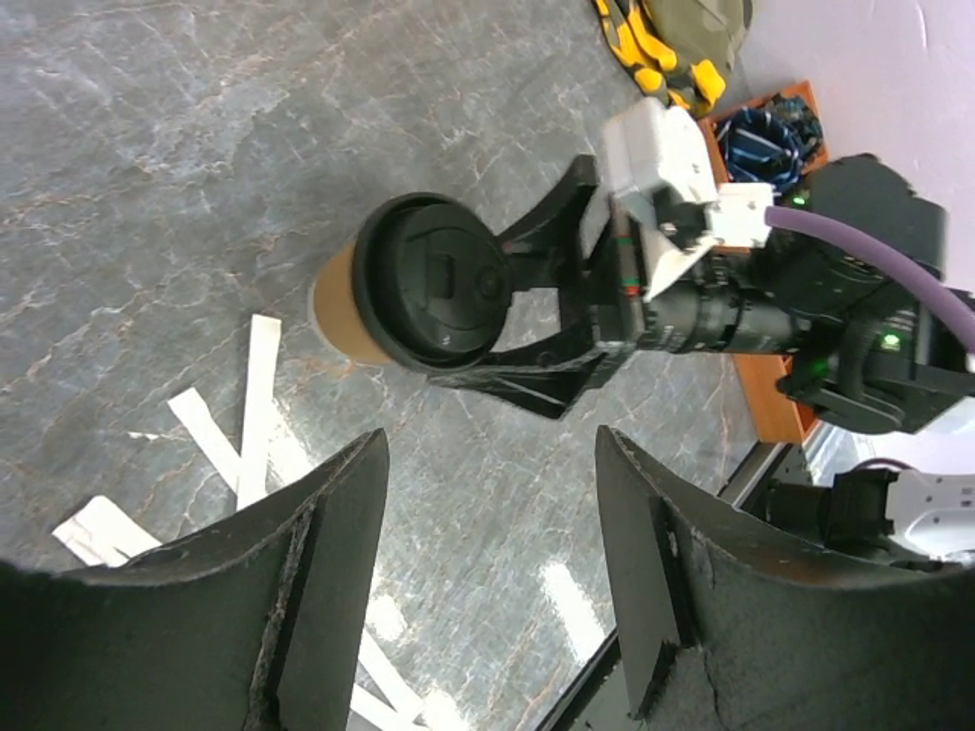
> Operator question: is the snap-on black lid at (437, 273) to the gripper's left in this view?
yes
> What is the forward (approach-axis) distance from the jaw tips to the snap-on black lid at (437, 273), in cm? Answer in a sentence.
The snap-on black lid at (437, 273) is 12.7 centimeters ahead.
